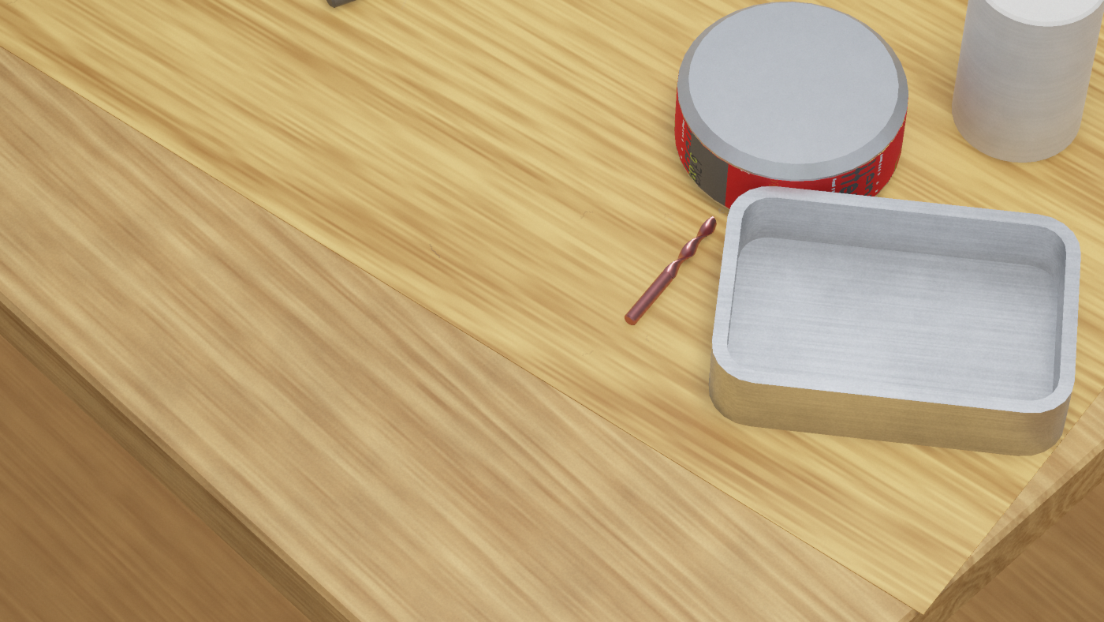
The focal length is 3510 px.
> How far does the tray at <896, 320> lie from the point of view of this shot?
1.26 metres.
> Guess how far the can at <789, 103> is from the lens.
1.28 metres.
> depth from camera for the spot at pixel <944, 353>
1.26 metres.
